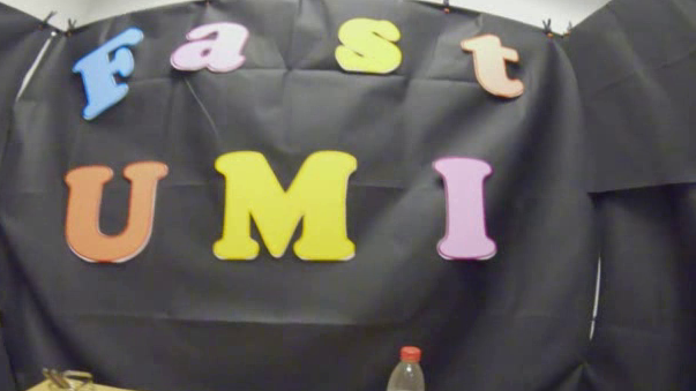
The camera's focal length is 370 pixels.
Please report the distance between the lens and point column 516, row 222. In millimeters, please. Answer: 929 millimeters or so.
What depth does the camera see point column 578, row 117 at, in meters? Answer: It's roughly 0.994 meters from the lens.
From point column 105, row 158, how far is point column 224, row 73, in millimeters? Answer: Close to 432 millimeters.
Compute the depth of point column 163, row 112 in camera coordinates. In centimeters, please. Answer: I'd say 95.0 centimeters.
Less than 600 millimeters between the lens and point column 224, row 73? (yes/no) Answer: No.
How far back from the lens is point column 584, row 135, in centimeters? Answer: Maybe 97.5 centimeters.
